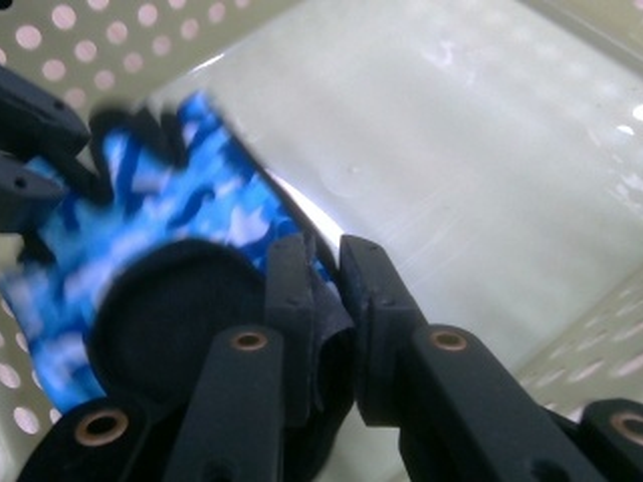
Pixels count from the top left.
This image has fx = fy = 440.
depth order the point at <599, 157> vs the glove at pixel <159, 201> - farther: The point at <599, 157>
